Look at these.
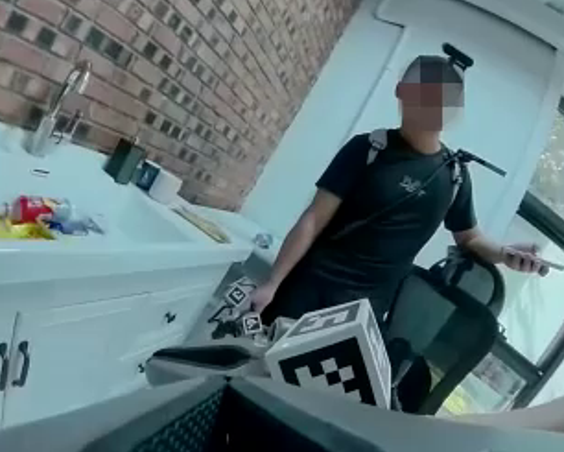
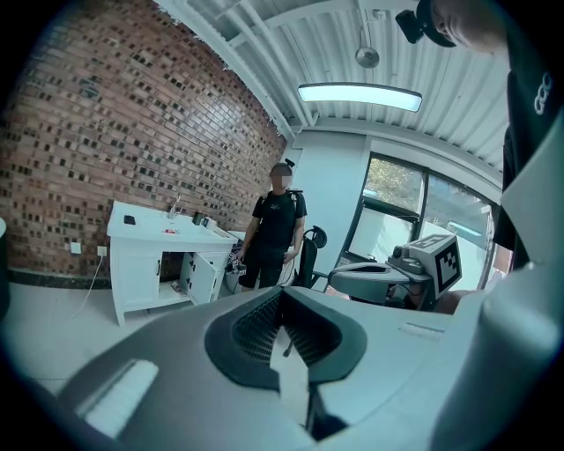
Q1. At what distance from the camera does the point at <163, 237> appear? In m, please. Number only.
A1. 0.66

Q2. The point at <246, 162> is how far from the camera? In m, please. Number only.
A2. 1.65

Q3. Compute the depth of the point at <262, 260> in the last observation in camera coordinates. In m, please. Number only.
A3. 1.16

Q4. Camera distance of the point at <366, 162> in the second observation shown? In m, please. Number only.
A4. 1.63

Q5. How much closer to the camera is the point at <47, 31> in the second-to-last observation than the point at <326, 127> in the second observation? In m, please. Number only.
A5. 1.40

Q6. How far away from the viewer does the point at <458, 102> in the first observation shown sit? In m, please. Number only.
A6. 0.74

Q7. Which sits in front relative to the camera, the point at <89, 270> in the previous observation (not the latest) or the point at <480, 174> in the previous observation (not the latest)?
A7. point at <89, 270> in the previous observation (not the latest)

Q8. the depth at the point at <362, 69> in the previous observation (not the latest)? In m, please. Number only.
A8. 1.71

